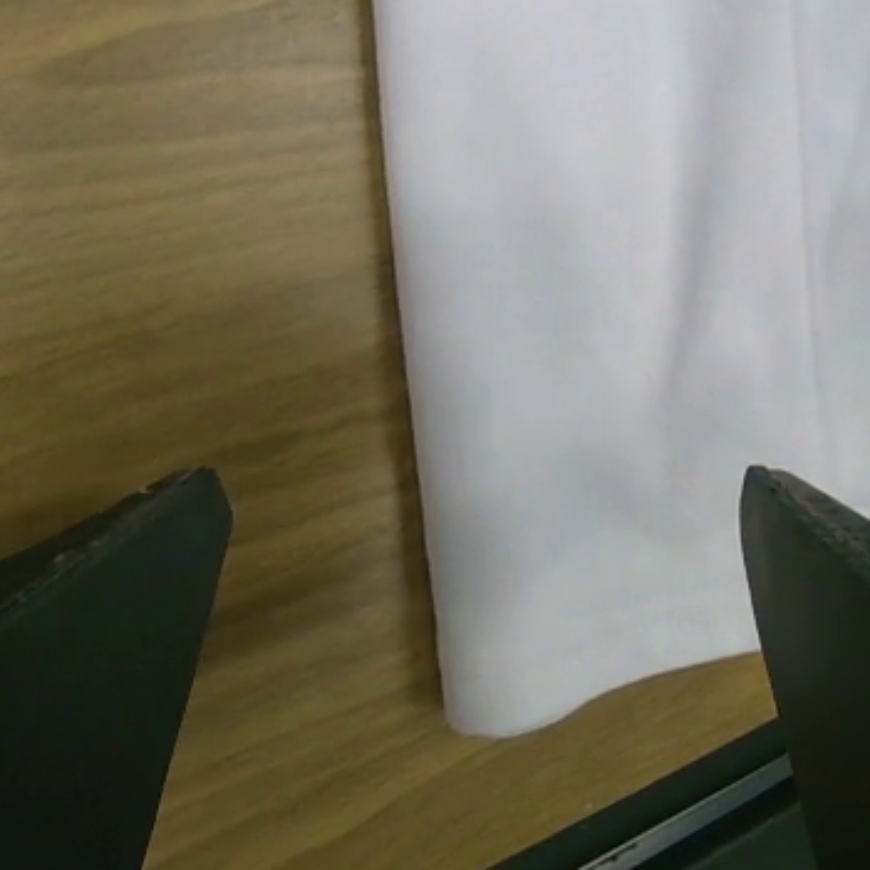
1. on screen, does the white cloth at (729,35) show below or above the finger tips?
above
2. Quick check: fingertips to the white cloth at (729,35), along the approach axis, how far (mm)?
about 115 mm
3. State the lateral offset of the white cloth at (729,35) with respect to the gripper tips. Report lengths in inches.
right by 2.1 in
